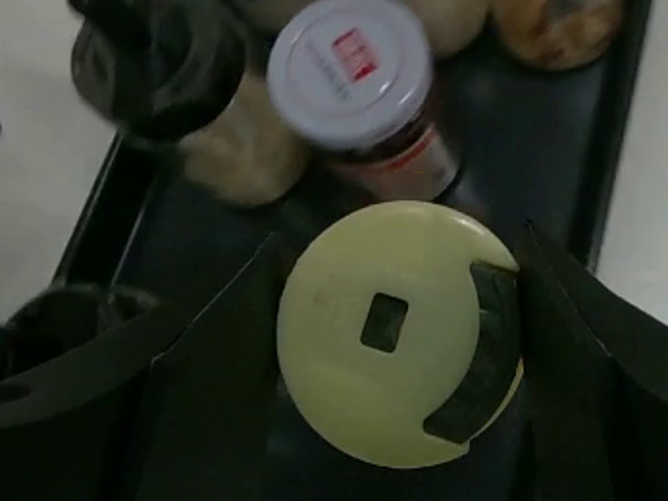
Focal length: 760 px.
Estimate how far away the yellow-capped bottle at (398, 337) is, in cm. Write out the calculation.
Actual size ≈ 4.6 cm
Endpoints: (393, 205), (404, 467)
Size in the image = √((404 - 393)² + (467 - 205)²) = 262 px
Distance = focal length × actual size / size in the image = 760 × 4.6 / 262 = 13.3 cm
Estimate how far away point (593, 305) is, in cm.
10.1
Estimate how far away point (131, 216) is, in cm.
38.5
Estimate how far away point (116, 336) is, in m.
0.095
